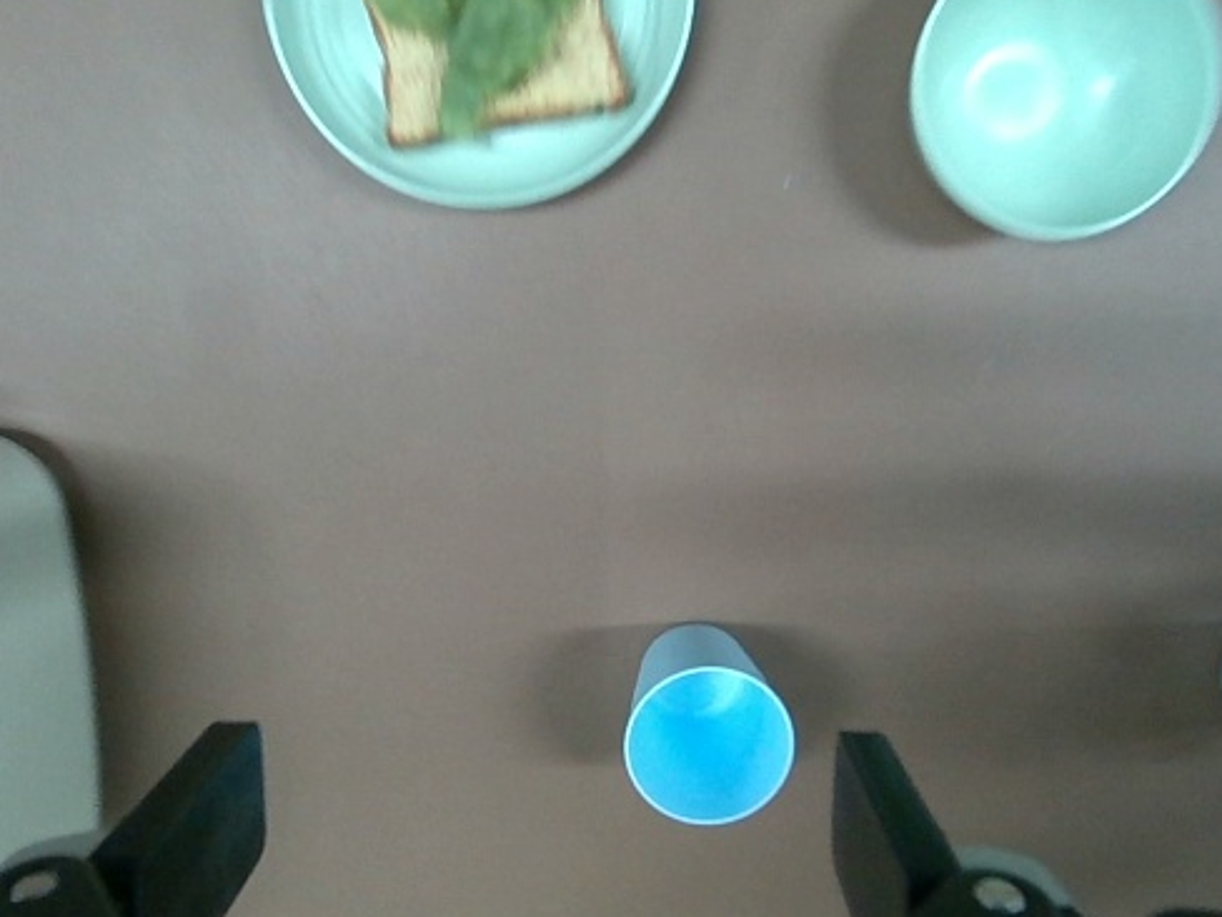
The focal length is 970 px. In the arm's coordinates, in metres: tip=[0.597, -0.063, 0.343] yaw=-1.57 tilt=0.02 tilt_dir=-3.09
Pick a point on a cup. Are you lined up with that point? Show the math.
Cup: at (707, 730)
Going straight down, the gripper lands at: (591, 465)
Offset right in the image ≈ 0.058 m
Offset up in the image ≈ -0.139 m
Image right, in the arm's axes = (cos(yaw), sin(yaw)) = (cos(-1.57), sin(-1.57)) = (0.001, -1.000)
Image up, in the arm's axes = (-sin(yaw), cos(yaw)) = (1.000, 0.001)
Move = offset right * image right + offset up * image up = 0.058 * (0.001, -1.000) + (-0.139) * (1.000, 0.001) = (-0.139, -0.058) m
New position = tip + move = (0.597, -0.063) + (-0.139, -0.058) = (0.458, -0.121) m
Length of the move = sqrt((-0.139)^2 + (-0.058)^2) = 0.151 m
Lined up (within 0.02 m)? 0.151 >= 0.02, so no
